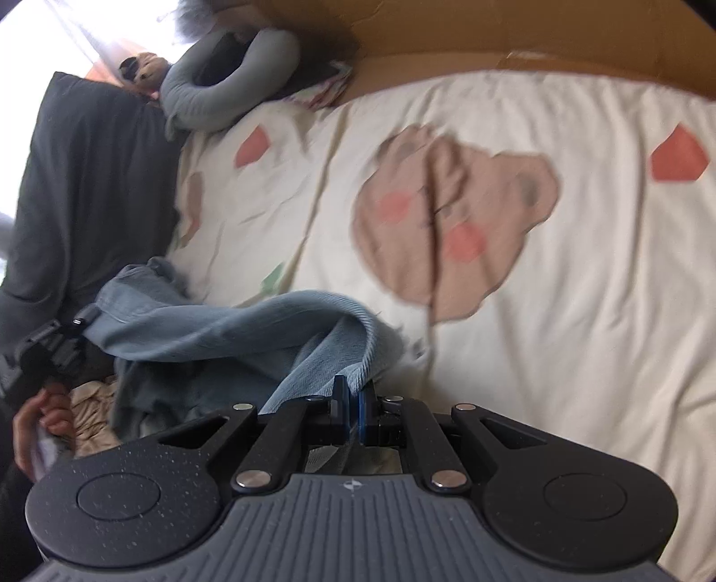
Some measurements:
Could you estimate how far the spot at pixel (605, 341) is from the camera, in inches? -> About 6.7 inches.
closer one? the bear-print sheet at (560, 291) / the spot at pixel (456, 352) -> It's the bear-print sheet at (560, 291).
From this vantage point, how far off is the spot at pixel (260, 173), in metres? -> It's 0.450 metres away.
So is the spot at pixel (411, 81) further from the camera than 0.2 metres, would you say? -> Yes.
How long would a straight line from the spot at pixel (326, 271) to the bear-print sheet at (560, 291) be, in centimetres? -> Estimated: 21.9 centimetres.
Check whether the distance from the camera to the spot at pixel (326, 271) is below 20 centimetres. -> No.
